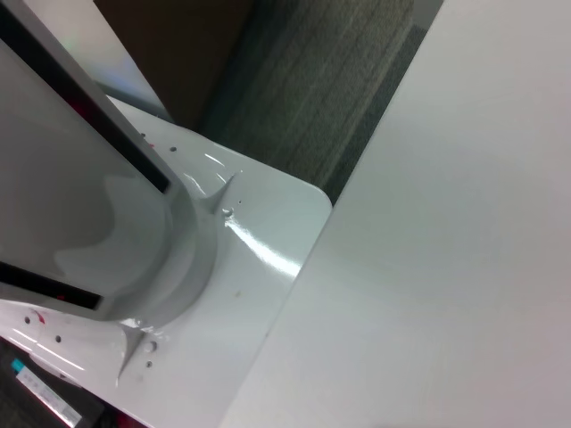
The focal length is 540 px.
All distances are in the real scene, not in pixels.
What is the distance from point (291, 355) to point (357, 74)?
990 millimetres

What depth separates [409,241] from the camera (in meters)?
0.22

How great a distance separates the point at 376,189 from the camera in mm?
230

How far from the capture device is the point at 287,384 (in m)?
0.21

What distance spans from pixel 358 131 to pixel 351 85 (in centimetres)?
10.6

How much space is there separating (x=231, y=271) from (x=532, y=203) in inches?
23.50

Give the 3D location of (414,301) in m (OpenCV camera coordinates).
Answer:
(0.048, 0.033, 0.212)

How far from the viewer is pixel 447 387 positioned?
0.659ft

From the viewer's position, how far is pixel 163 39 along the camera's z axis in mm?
923

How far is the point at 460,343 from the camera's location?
0.673 ft

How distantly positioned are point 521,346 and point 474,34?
0.14m

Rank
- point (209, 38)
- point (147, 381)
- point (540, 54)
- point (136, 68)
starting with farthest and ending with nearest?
1. point (209, 38)
2. point (136, 68)
3. point (147, 381)
4. point (540, 54)

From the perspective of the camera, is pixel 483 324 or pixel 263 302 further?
pixel 263 302

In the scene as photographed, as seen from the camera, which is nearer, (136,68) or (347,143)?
(136,68)

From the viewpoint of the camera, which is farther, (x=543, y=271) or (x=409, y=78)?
(x=409, y=78)

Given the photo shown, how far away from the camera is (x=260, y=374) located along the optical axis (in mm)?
212

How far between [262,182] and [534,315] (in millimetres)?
633

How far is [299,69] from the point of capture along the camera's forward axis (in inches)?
45.45

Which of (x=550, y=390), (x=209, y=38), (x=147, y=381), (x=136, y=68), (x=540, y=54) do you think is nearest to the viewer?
(x=550, y=390)

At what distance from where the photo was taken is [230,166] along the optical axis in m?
0.82

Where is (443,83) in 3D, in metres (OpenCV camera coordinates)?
(0.068, -0.059, 0.242)

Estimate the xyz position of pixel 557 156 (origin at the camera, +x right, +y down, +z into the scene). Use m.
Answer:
(0.109, -0.025, 0.223)

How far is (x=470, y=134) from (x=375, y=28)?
39.11 inches
